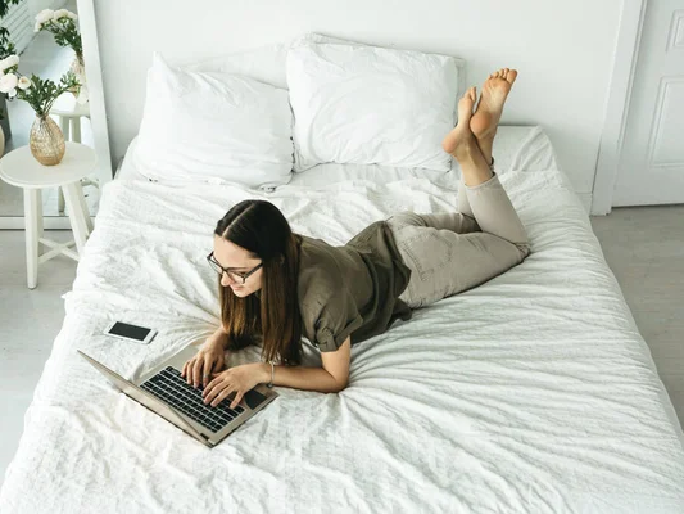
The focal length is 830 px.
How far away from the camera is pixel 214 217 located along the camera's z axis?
2597 mm

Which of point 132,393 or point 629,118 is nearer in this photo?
point 132,393

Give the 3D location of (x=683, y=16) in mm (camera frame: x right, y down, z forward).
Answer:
(1285, -906, 3108)

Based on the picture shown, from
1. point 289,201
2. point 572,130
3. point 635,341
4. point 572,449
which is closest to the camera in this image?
point 572,449

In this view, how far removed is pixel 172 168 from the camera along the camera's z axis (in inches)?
111

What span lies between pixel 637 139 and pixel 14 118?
245 cm

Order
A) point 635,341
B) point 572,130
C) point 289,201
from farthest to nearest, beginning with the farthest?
point 572,130, point 289,201, point 635,341

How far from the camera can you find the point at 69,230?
333 centimetres

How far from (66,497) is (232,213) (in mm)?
640

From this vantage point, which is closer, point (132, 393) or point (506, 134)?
point (132, 393)

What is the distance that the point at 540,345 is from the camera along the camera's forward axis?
2.03 meters

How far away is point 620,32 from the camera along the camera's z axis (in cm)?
307

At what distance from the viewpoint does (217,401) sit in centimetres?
181

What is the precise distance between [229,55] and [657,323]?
181cm

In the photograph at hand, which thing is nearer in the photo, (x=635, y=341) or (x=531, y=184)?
(x=635, y=341)

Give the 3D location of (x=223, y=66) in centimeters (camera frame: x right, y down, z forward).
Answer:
(-43, -70, 305)

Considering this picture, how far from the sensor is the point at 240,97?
290 cm

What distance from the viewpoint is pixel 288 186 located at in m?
2.84

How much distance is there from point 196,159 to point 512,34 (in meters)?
1.28

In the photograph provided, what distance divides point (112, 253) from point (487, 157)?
1.10 meters

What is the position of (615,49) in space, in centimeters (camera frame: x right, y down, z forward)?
(103, -78, 311)

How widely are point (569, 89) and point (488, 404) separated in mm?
1788

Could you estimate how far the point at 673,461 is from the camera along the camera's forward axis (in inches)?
67.1
